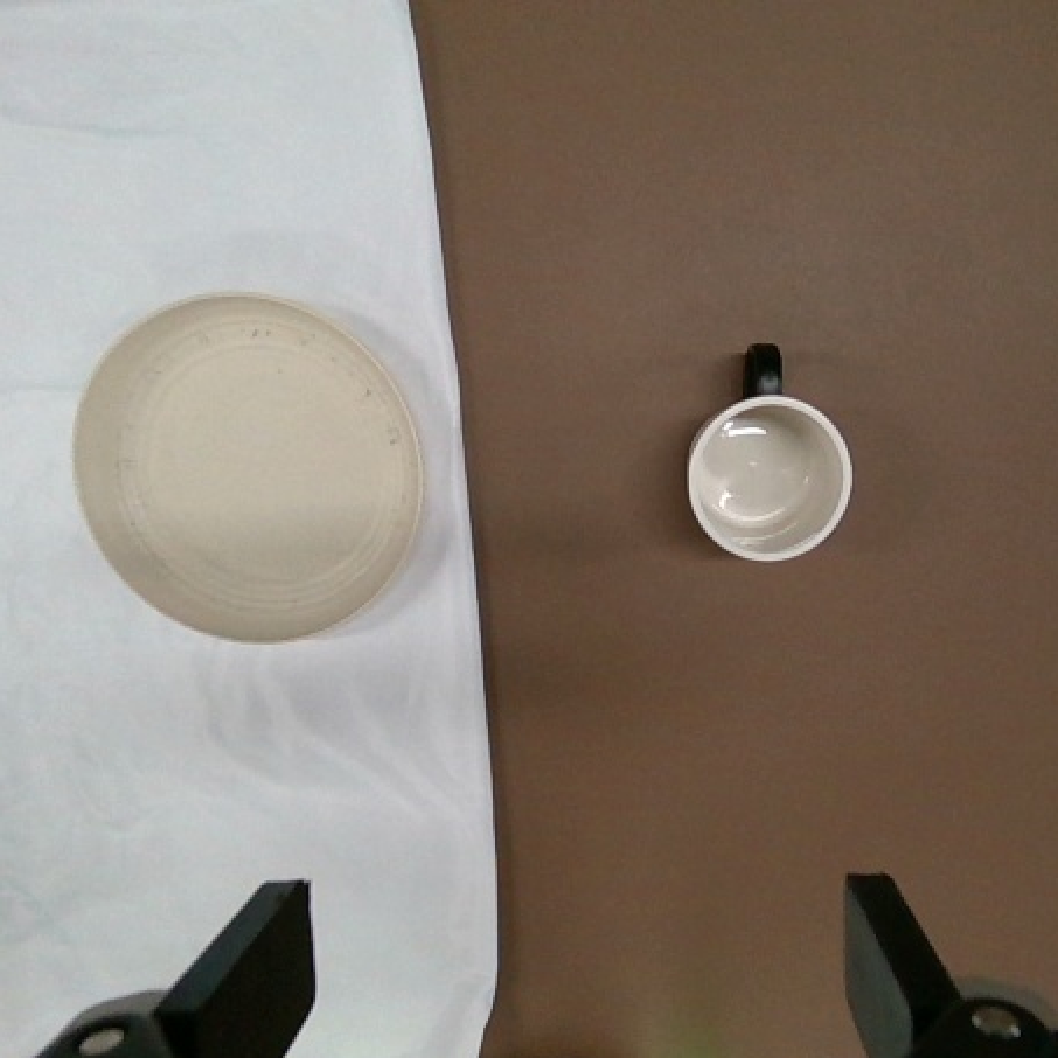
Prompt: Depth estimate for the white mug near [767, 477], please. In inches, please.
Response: I'd say 23.8 inches.

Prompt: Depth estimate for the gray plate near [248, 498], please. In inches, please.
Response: I'd say 23.8 inches.

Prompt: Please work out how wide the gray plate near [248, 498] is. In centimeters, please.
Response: Around 22.6 centimeters across.

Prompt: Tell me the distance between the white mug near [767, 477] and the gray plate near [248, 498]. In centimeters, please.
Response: Looks like 34.8 centimeters.

